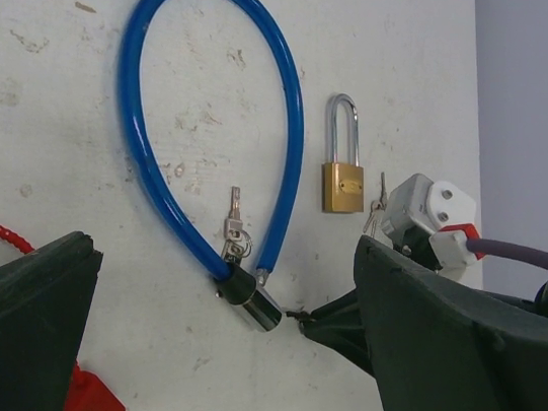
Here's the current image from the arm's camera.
Tell me how much farther the gripper must advance to line up with the brass padlock. Reply in plain English.
=> The axial distance from the jaws to the brass padlock is 19.2 cm.
Tell me the sideways distance I'd have to cover to line up with the brass padlock. Reply in plain English.
=> Seen from the wrist camera, the brass padlock is offset from the fingertips by 10.1 cm right.
